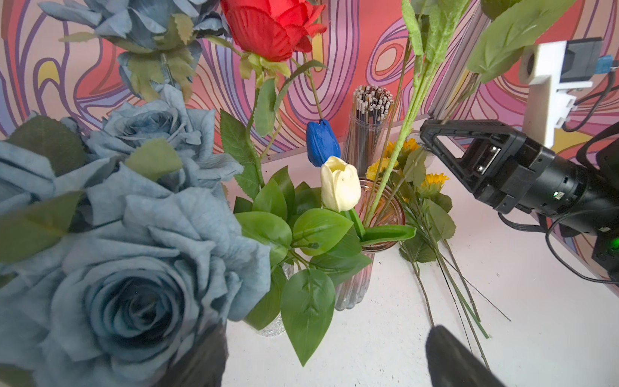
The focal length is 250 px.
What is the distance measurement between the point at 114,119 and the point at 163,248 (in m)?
0.071

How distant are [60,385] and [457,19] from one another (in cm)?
31.0

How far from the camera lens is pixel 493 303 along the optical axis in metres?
0.450

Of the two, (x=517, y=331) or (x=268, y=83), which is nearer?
(x=268, y=83)

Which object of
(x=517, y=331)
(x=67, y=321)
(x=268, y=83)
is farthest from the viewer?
(x=517, y=331)

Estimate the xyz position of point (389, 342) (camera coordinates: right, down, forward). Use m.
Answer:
(0.133, 0.231, 0.403)

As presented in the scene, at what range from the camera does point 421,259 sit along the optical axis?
1.564 feet

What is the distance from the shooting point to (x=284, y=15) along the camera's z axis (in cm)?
16.4

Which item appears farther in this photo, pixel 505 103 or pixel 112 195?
pixel 505 103

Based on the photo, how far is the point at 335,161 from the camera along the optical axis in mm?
195

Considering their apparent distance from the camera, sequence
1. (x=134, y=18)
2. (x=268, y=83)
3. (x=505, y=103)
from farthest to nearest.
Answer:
(x=505, y=103) > (x=268, y=83) > (x=134, y=18)

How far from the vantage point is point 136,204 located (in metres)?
0.093

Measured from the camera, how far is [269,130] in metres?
0.213

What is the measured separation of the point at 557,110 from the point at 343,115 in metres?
0.504

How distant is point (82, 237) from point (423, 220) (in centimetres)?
51.3

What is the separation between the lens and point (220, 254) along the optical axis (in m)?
0.102

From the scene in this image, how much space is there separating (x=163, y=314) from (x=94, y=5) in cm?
12.7

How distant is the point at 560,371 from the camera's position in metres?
0.388

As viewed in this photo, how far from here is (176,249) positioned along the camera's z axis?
0.306ft

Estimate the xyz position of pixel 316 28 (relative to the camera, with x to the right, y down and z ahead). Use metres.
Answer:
(0.006, -0.108, 0.178)

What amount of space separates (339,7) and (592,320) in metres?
0.749

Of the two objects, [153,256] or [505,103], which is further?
[505,103]

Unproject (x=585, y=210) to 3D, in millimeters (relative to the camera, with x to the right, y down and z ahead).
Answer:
(269, 16, 226)
